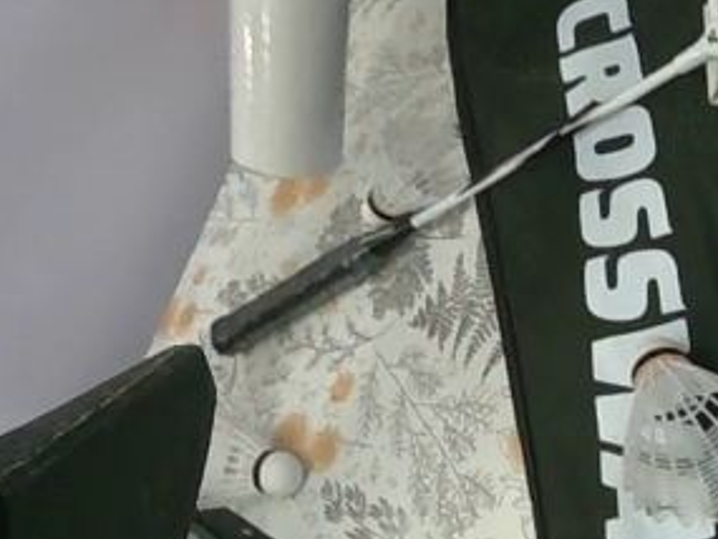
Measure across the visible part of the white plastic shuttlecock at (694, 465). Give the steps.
True size ≈ 6.5 cm
Edges: (694, 366), (694, 522)
Size in the image = 522 - 366 = 156 px
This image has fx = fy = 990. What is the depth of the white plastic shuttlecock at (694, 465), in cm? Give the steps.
Depth = focal length × true size / size in the image = 990 × 6.5 / 156 = 41.2 cm
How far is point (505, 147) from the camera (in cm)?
57.8
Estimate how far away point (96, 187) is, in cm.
84.6
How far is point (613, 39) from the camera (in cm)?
54.4
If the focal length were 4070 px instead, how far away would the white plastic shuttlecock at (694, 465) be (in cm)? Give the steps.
Depth = focal length × true size / size in the image = 4070 × 6.5 / 156 = 169.6 cm
